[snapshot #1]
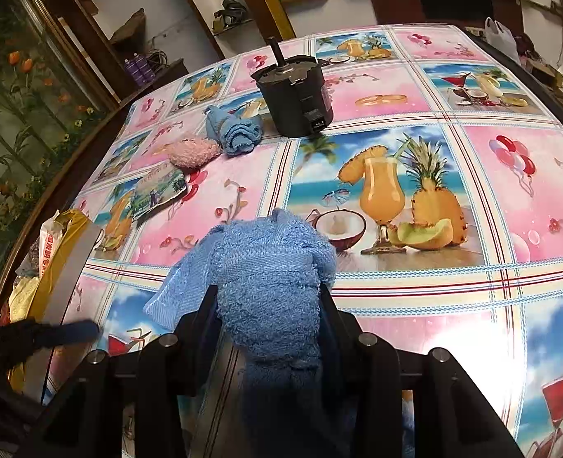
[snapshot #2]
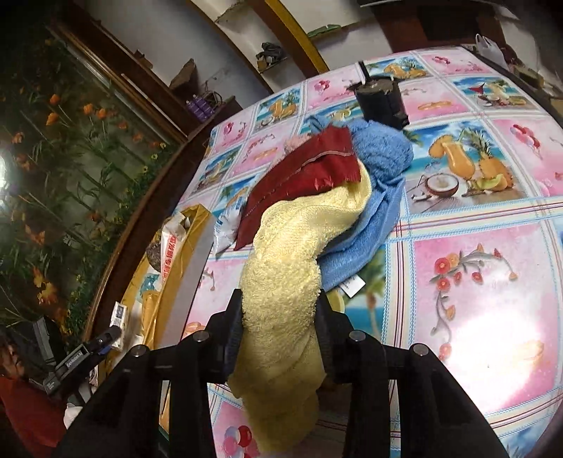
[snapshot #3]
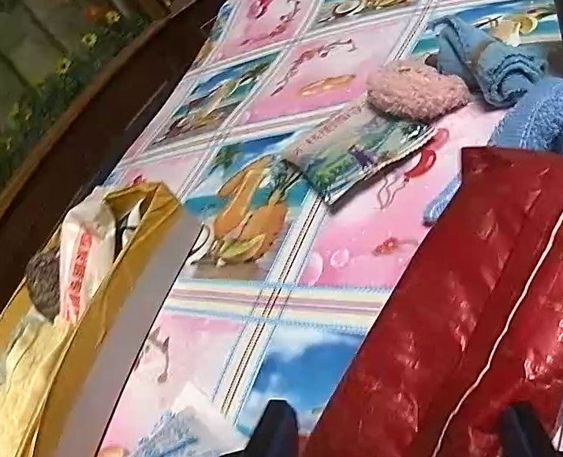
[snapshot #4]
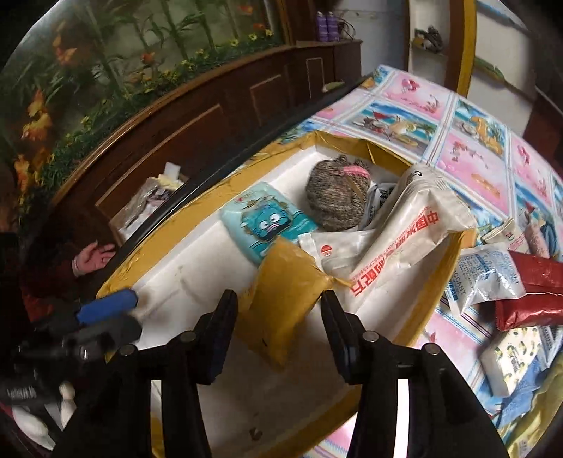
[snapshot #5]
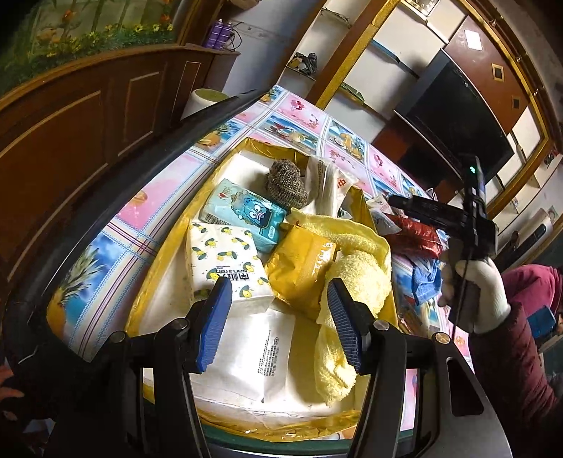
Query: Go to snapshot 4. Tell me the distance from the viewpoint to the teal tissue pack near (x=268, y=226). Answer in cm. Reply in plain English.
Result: 17.7 cm.
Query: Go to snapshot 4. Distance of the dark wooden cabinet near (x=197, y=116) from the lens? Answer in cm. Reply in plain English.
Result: About 78.5 cm.
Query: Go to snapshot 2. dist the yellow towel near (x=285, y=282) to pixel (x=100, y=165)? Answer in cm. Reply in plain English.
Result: Around 133.8 cm, point to point.
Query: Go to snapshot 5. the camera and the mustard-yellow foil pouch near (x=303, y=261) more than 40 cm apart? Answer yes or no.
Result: No
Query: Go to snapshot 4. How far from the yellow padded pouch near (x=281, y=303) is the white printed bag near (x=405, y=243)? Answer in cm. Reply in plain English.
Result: Roughly 8.5 cm in a straight line.
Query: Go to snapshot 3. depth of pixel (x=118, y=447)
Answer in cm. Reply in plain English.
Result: Pixel (x=118, y=447) sits about 23.6 cm away.
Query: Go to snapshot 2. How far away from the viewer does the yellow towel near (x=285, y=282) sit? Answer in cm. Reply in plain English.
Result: I'd estimate 10.5 cm.
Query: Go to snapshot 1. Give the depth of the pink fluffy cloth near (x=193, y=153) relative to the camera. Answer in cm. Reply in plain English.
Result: Estimated at 22.7 cm.
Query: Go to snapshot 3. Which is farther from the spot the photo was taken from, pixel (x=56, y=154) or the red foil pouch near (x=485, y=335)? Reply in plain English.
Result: pixel (x=56, y=154)
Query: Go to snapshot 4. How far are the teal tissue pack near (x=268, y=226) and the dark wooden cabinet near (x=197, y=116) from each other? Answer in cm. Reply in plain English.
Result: About 84.5 cm apart.
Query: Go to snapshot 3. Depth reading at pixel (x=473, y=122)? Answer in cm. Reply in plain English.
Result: It's 24.4 cm away.
